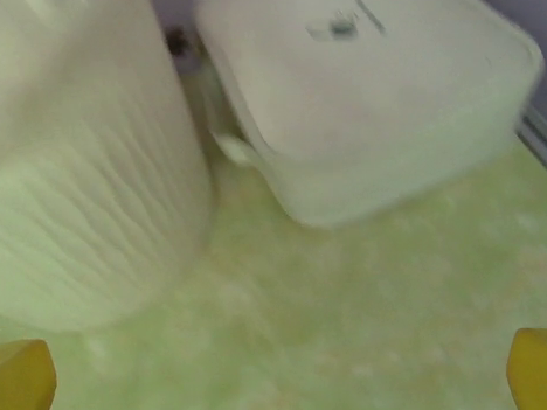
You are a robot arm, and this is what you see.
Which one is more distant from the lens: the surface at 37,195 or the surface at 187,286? the surface at 187,286
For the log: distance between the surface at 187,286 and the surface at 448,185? approximately 9.2 in
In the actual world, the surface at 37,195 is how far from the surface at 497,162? approximately 13.8 in
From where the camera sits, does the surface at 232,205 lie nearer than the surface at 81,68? no
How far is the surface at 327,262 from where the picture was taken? approximately 14.4 in
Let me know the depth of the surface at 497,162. approximately 15.3 in
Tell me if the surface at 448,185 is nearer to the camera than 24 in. yes
